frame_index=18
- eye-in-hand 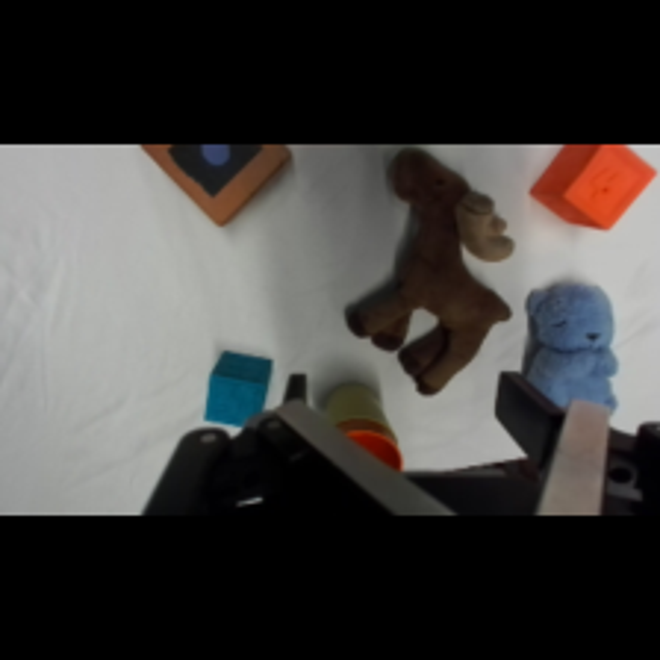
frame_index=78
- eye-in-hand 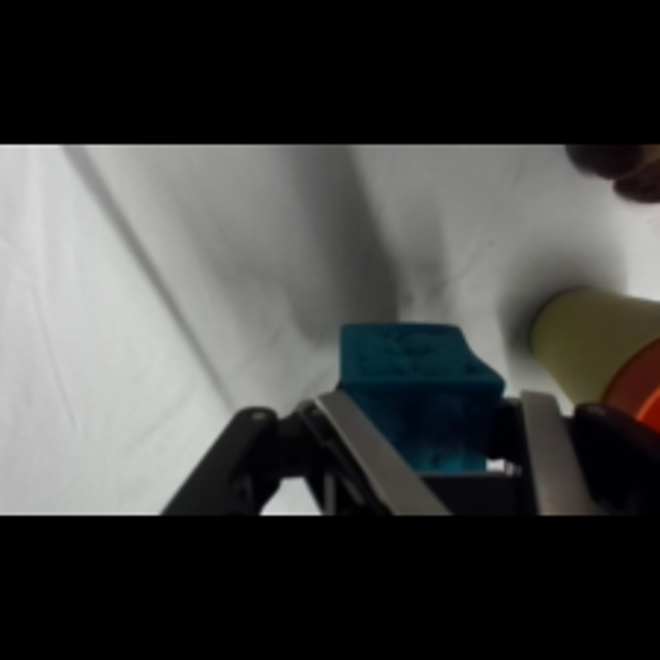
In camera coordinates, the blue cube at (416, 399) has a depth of 4.7 inches.
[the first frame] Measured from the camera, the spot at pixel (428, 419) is 17.1 inches away.
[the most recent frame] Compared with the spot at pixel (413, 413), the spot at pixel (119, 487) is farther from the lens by 6.3 inches.
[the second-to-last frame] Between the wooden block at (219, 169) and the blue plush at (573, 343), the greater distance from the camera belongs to the blue plush.
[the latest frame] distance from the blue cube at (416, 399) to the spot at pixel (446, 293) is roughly 4.9 inches
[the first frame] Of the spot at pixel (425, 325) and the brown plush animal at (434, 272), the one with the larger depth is the spot at pixel (425, 325).
